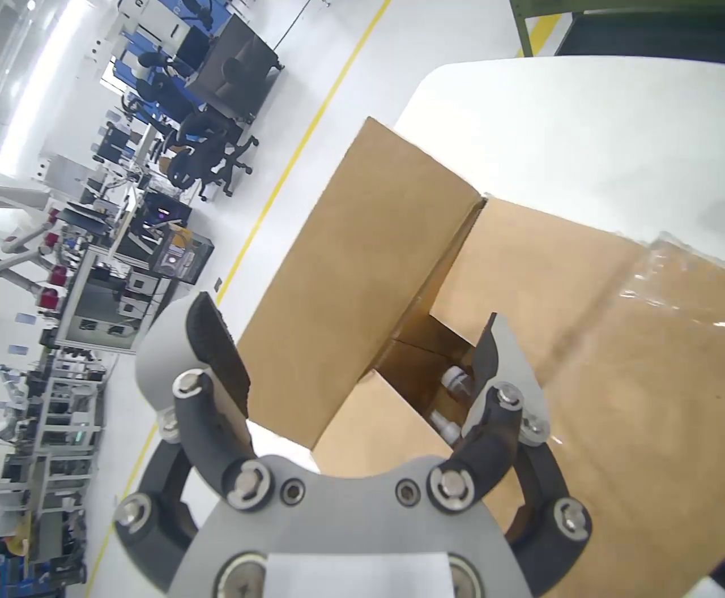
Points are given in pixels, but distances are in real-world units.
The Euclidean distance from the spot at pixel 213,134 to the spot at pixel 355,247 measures 312 cm.
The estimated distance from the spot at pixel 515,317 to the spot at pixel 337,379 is 17 cm.
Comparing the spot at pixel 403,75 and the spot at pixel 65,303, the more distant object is the spot at pixel 65,303.
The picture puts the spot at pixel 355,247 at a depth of 25 cm.
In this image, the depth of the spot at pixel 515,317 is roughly 21 cm.
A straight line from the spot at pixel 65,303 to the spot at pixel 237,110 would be 265 cm long.
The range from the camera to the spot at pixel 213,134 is 256 cm.
